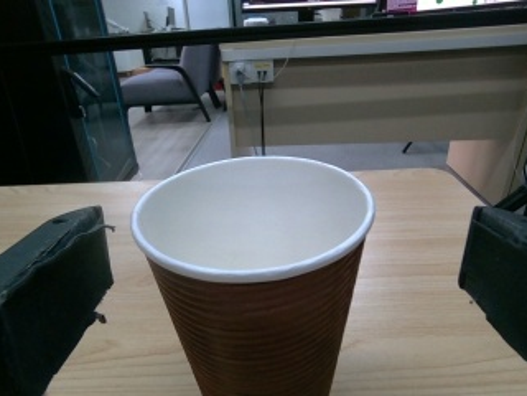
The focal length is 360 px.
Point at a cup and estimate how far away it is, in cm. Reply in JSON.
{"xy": [251, 226], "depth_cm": 17.8}
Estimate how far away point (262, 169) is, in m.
0.17
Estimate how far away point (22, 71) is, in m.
1.22
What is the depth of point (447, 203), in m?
0.34
